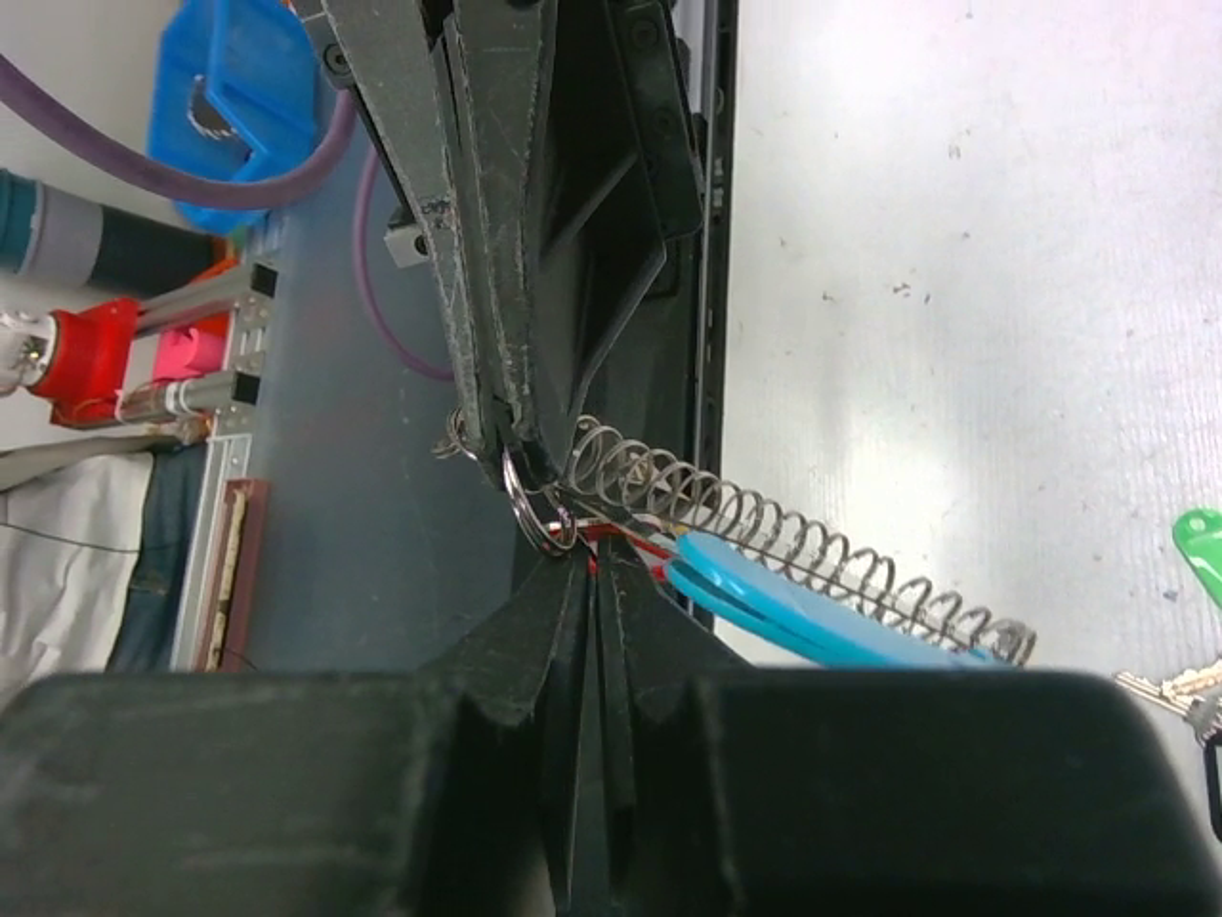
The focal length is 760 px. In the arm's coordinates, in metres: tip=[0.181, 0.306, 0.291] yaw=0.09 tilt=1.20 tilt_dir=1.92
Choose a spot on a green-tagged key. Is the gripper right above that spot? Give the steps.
Green-tagged key: at (1198, 530)
Spot straight below the gripper: (907, 613)
Offset right in the picture ≈ 0.126 m
Offset up in the picture ≈ 0.033 m
Picture right, in the arm's axes = (cos(yaw), sin(yaw)) = (cos(0.09), sin(0.09)) = (0.996, 0.090)
Picture up, in the arm's axes = (-sin(yaw), cos(yaw)) = (-0.090, 0.996)
Move = offset right × picture right + offset up × picture up = 0.126 × (0.996, 0.090) + 0.033 × (-0.090, 0.996) = (0.123, 0.044) m
New position = tip + move = (0.181, 0.306) + (0.123, 0.044) = (0.304, 0.350) m
Length of the move = √(0.123² + 0.044²) = 0.131 m
Lined up (within 0.02 m)? 0.131 ≥ 0.02, so no
